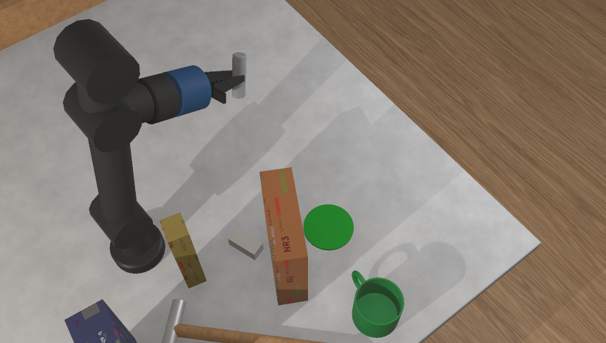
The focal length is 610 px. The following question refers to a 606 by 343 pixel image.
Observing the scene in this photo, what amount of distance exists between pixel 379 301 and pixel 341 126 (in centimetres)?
42.5

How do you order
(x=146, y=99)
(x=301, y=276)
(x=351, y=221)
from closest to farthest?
1. (x=146, y=99)
2. (x=301, y=276)
3. (x=351, y=221)

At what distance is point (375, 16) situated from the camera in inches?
108.43

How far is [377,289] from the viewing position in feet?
3.833

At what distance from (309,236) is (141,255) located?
337 mm

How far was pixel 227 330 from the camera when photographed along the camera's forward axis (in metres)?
1.129

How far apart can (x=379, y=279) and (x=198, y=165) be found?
1.589ft

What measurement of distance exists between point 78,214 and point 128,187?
1.076 ft

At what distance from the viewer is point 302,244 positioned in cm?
101.2

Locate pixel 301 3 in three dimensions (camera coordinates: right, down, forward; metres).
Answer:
(-0.008, -0.778, 2.800)

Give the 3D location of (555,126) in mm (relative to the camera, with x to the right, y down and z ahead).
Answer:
(1011, -182, 2425)

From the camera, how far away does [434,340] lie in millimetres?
1975

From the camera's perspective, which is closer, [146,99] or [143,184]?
[146,99]

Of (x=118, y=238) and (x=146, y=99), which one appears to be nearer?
(x=146, y=99)

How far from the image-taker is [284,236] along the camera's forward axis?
1.019 metres

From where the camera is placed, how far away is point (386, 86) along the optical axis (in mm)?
2538

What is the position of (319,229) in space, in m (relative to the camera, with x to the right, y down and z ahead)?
(0.035, 0.119, 1.257)

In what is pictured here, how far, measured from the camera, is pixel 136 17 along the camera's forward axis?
1589mm

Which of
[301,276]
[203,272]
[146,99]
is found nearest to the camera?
[146,99]

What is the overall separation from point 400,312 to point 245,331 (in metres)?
0.295

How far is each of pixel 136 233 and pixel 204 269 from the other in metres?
0.176

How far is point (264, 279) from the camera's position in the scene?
120.4cm
